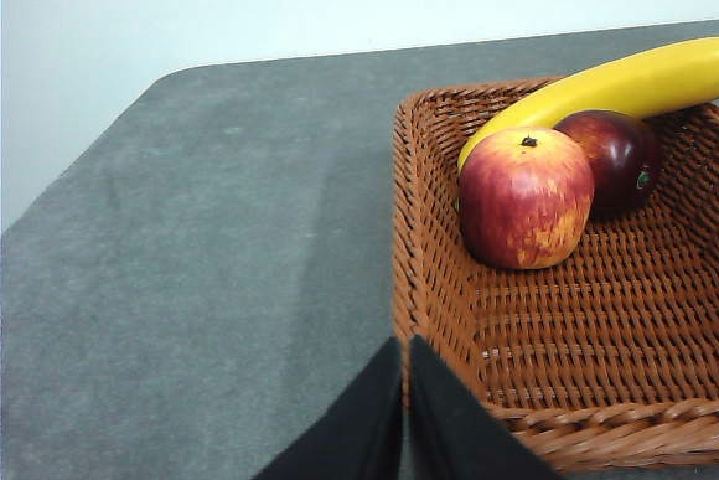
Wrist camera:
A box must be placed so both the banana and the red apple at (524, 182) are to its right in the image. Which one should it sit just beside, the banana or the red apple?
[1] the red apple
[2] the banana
[1] the red apple
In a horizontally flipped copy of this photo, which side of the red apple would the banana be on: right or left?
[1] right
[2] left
[2] left
